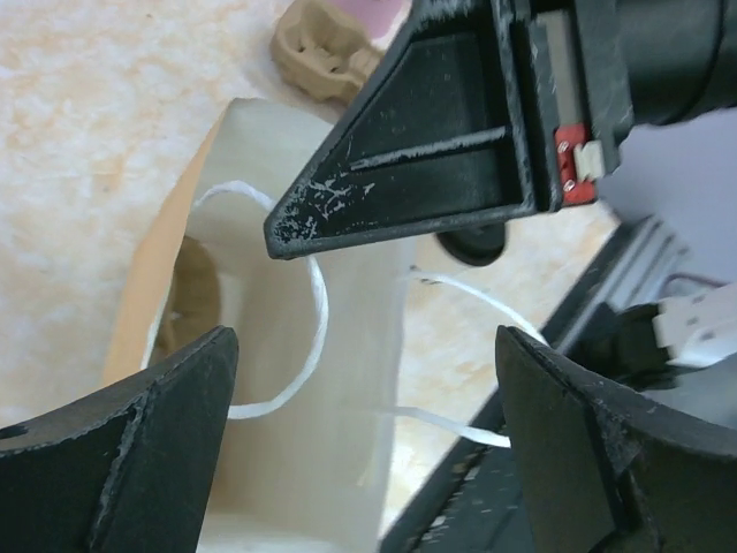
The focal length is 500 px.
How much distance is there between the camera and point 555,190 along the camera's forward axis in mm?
132

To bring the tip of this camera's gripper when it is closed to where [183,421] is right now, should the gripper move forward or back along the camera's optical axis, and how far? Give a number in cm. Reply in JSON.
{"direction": "back", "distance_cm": 4.3}

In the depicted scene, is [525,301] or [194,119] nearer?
[194,119]

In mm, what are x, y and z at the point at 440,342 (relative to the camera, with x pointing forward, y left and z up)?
(579, -83, -77)

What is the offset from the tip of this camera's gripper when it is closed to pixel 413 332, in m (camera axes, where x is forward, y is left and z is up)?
(0.421, -0.053, -0.044)

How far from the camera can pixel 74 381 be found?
42.8cm

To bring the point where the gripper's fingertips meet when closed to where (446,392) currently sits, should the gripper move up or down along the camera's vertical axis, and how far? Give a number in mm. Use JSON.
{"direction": "down", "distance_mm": 110}

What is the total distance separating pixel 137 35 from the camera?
57.1 cm

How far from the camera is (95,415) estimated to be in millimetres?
82

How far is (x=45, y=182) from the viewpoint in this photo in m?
0.476

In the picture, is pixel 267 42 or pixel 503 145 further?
pixel 267 42

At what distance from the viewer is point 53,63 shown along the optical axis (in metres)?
0.520

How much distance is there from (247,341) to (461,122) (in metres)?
0.373

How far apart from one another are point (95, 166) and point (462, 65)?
0.470 meters

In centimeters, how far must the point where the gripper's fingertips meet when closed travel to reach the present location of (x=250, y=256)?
34.9

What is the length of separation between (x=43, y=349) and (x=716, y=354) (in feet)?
2.005

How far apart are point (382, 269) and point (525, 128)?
182 millimetres

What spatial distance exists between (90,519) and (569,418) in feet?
0.270

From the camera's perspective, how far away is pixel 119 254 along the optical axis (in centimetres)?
47.9

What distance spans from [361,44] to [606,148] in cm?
54.4

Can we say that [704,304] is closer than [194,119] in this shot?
Yes

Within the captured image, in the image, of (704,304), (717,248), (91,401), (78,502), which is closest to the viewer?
(78,502)

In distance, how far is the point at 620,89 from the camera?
0.419ft

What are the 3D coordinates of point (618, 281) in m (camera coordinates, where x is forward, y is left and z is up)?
(0.723, -0.364, -0.007)

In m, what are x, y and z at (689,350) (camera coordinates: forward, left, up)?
(0.476, -0.308, -0.071)

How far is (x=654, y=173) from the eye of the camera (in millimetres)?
766

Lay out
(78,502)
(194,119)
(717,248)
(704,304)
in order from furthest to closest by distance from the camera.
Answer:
(717,248)
(194,119)
(704,304)
(78,502)
